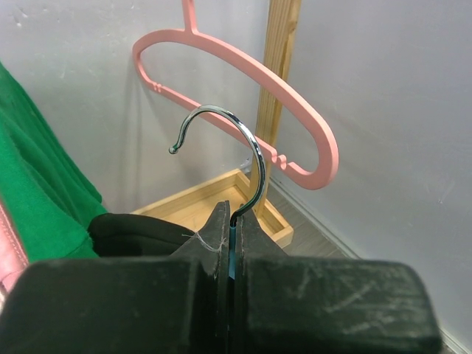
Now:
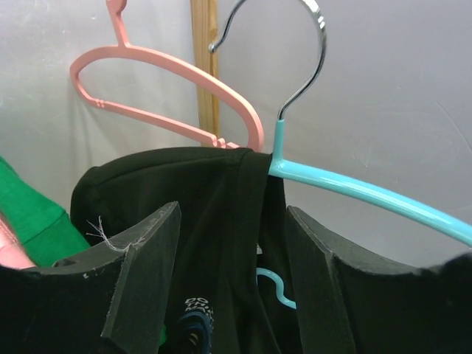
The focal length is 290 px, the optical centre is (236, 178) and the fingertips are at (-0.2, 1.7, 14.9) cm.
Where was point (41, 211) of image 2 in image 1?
[60, 235]
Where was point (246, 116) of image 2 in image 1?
[321, 139]
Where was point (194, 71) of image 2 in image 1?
[263, 71]
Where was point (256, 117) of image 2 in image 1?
[333, 142]
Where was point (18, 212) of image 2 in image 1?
[34, 234]
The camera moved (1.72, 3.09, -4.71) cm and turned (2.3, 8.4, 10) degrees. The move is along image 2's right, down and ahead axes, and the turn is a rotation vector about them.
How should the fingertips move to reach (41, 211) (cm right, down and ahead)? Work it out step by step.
Same point in image 1: (60, 235)
Lens distortion: small
Without the rotation = (60, 235) rotated by (-2.3, -8.4, -10) degrees = (9, 291)
Shift in y = 291 - 211 = 80 px
Pixels from centre = 291 - 178 = 113 px
Depth = (focal length * move down - pixels from centre * move ahead) / shift = (290 * 3.09 - 113 * (-4.71)) / 80 = (896.1 - (-532.23)) / 80 = 1428.33 / 80 = 17.9 cm
Right of the camera ~ -12.2 cm
Down from the camera ~ 2.1 cm
Offset = (right, down, depth) - fingertips = (-12.2, 2.1, 17.9) - (-0.2, 1.7, 14.9) = (-12.0, 0.4, 3.0) cm
Would closing now pinch that exact spot? no
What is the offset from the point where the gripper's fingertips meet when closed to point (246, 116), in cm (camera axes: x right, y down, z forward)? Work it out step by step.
Same point in image 1: (321, 139)
Lens distortion: small
Without the rotation = (321, 139) rotated by (-2.3, -8.4, -10) degrees = (270, 142)
Shift in y = 142 - 116 = 26 px
Pixels from centre = 142 - 178 = -36 px
Depth = (focal length * move down - pixels from centre * move ahead) / shift = (290 * 3.09 - (-36) * (-4.71)) / 26 = (896.1 - 169.56) / 26 = 726.54 / 26 = 27.9 cm
Right of the camera = (x - centre x) * depth / focal length = (246 - 236) * 27.9 / 290 = 1.0 cm
Down from the camera = (y - centre y) * depth / focal length = (116 - 178) * 27.9 / 290 = -6.0 cm
Offset = (right, down, depth) - fingertips = (1.0, -6.0, 27.9) - (-0.2, 1.7, 14.9) = (1.2, -7.7, 13.0) cm
Would closing now pinch that exact spot? no
